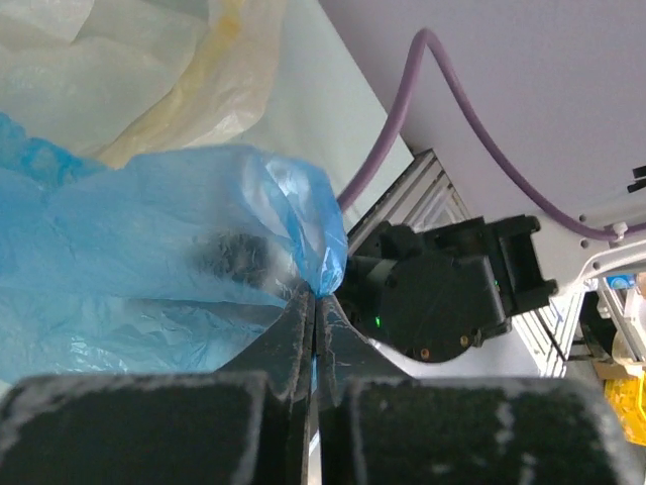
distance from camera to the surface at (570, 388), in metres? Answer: 0.034
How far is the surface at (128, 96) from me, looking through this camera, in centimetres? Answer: 41.3
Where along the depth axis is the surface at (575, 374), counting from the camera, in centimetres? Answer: 281.7
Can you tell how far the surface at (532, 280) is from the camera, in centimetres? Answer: 29.5
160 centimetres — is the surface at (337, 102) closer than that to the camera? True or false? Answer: True
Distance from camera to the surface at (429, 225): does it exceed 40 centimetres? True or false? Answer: True
